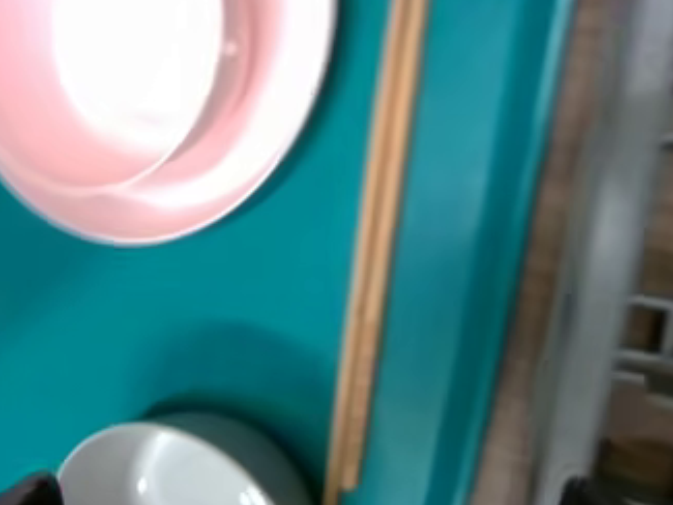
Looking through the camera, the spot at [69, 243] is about thirty-one centimetres away.
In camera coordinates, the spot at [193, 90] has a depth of twenty-seven centimetres.
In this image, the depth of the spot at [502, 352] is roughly twenty-four centimetres.
